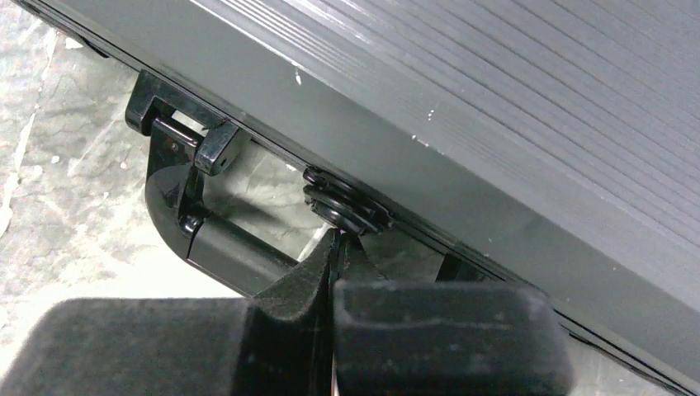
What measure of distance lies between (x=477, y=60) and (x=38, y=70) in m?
0.189

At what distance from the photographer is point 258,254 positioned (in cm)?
14.1

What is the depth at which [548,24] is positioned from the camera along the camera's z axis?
2.95 inches

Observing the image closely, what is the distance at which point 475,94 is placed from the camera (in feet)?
0.241

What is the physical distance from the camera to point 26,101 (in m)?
0.157

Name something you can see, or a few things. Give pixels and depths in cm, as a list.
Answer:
- black handle (219, 247): 13.9 cm
- black latch (346, 205): 11.5 cm

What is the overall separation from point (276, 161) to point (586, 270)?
0.127 meters

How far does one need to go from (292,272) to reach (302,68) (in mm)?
54

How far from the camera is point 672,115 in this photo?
7.8cm

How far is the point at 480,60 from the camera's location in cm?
7.4

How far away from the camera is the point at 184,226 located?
137 mm

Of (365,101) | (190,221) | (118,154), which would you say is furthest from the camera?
(118,154)

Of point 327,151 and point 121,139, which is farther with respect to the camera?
point 121,139

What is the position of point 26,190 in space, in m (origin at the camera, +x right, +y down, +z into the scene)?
(-0.144, -0.003, 0.155)

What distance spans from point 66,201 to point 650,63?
0.210 meters

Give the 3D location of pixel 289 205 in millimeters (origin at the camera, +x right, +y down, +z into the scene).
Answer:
(-31, 4, 163)

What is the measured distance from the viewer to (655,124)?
7.8cm
